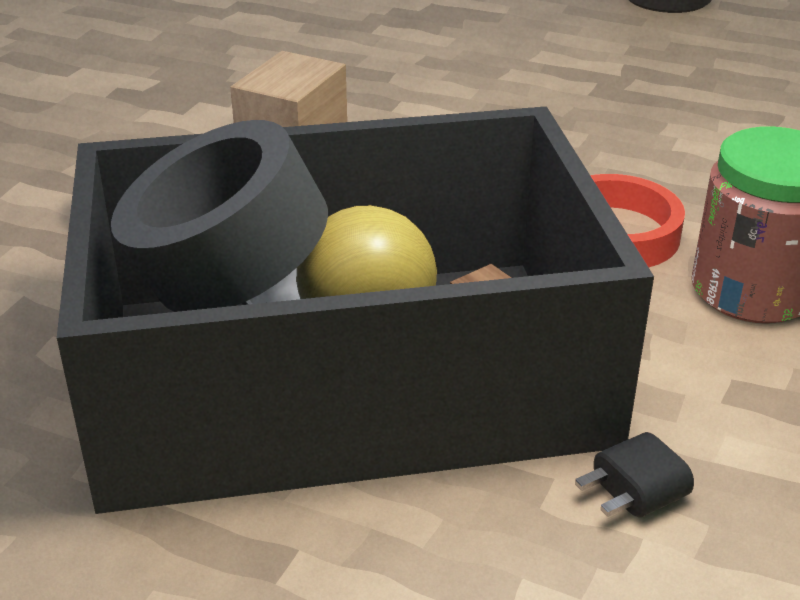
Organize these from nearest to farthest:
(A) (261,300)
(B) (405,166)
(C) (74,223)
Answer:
1. (C) (74,223)
2. (A) (261,300)
3. (B) (405,166)

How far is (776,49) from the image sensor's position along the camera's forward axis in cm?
111.9

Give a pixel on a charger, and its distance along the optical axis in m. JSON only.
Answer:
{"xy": [639, 476], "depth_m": 0.605}

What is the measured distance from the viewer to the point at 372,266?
602mm

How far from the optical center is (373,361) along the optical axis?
587 mm

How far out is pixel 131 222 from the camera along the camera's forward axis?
0.608 meters

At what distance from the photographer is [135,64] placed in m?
1.088

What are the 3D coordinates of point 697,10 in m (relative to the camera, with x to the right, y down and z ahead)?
(0.314, -0.306, 1.201)

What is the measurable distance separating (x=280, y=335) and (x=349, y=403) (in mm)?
60

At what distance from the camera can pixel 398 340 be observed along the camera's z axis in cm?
58.2

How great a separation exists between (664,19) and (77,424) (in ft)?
2.709

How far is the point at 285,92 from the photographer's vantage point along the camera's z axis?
848mm

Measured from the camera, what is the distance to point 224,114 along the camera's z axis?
3.288ft

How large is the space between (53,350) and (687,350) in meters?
0.407

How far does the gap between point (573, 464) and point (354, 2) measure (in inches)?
28.36

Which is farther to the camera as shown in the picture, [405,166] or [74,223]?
[405,166]

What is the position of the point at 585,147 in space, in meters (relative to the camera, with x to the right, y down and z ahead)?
(0.155, -0.128, 0.953)
